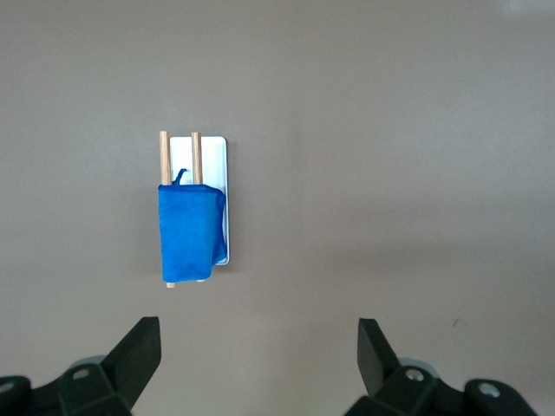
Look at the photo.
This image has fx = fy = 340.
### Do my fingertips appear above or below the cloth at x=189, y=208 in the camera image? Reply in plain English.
The fingertips appear below the cloth at x=189, y=208 in the camera image.

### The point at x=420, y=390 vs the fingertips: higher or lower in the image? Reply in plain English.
The point at x=420, y=390 is lower in the image.

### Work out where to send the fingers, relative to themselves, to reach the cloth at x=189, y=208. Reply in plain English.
Go 131 mm left, 36 mm up and 363 mm forward.

